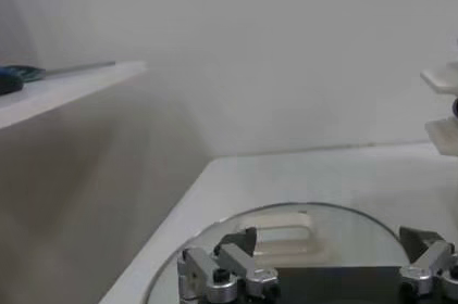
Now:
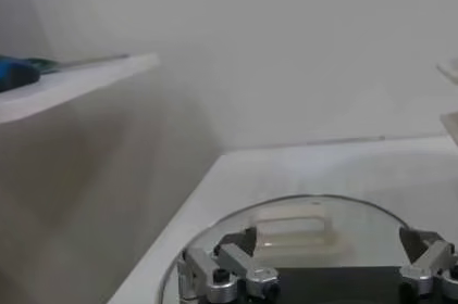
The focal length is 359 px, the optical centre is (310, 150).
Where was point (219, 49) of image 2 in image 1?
[208, 56]
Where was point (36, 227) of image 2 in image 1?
[21, 235]
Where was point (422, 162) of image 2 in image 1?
[410, 169]
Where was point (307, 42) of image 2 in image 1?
[296, 50]
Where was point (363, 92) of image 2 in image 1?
[352, 99]
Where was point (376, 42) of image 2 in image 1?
[365, 50]
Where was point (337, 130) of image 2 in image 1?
[326, 137]
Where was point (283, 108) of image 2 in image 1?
[272, 114]
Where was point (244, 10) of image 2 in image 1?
[233, 17]
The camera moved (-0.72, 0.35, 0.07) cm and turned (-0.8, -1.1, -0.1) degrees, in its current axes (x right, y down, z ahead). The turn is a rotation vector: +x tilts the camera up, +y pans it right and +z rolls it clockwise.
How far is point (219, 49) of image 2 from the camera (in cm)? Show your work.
In image 1: (208, 56)
Lens distortion: small
Corrected for the turn = (208, 56) rotated by (0.8, 1.1, 0.1) degrees = (215, 51)
Shift in x = 215 - 219 = -4 px, too small to triangulate
Estimated depth: about 65.7 cm
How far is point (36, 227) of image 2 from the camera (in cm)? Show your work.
In image 1: (21, 235)
Lens distortion: small
Corrected for the turn = (21, 235) rotated by (0.8, 1.1, 0.1) degrees = (33, 228)
Shift in x = 33 - 36 = -3 px, too small to triangulate
Estimated depth: about 84.7 cm
